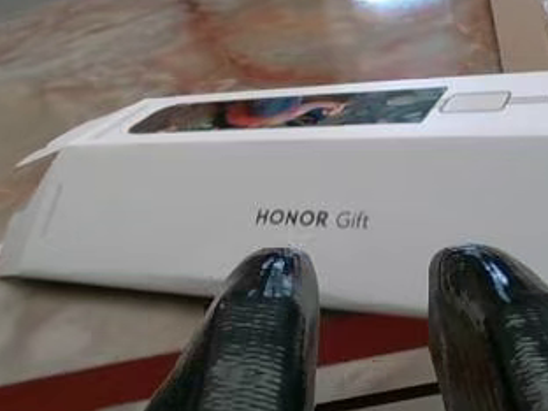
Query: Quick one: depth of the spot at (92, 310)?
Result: around 9.5 inches
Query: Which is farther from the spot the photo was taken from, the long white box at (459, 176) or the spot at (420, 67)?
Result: the spot at (420, 67)
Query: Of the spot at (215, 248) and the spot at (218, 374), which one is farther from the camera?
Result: the spot at (215, 248)
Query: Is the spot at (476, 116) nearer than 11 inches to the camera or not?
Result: yes
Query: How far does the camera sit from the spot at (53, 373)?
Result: around 8.5 inches
